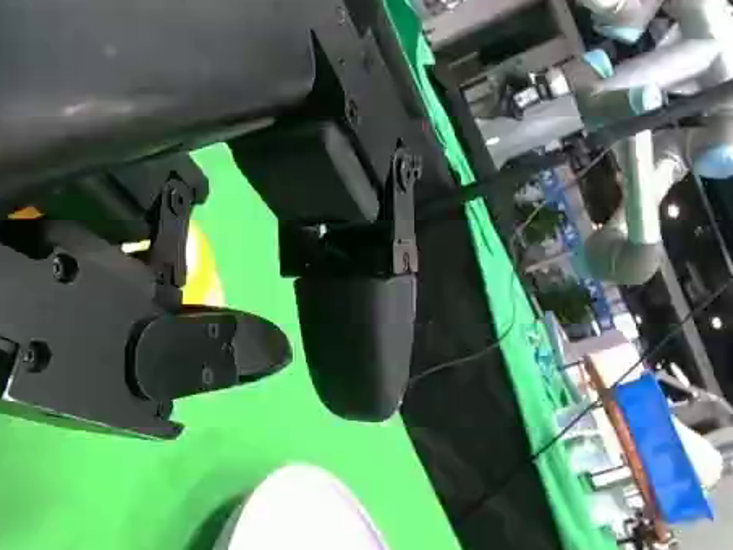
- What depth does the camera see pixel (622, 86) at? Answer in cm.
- The camera is 153.5 cm from pixel (622, 86).
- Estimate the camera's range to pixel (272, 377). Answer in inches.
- Approximately 14.0 in.
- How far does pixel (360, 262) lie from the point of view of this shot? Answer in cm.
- Estimated at 15.5 cm.
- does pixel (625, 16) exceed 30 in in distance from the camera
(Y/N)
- Y
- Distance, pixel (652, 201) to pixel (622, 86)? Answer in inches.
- Around 11.1 in, point to point.
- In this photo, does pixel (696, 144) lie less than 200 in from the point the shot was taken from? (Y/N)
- Y
